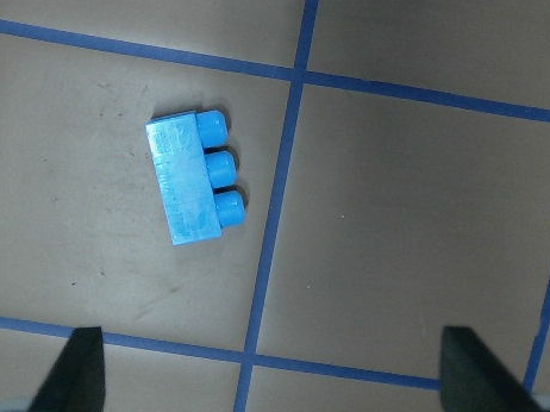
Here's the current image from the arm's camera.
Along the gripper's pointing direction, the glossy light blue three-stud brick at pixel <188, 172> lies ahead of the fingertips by 10 inches.
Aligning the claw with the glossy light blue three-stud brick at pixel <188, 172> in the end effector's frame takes 2 inches to the left and 0 inches up.
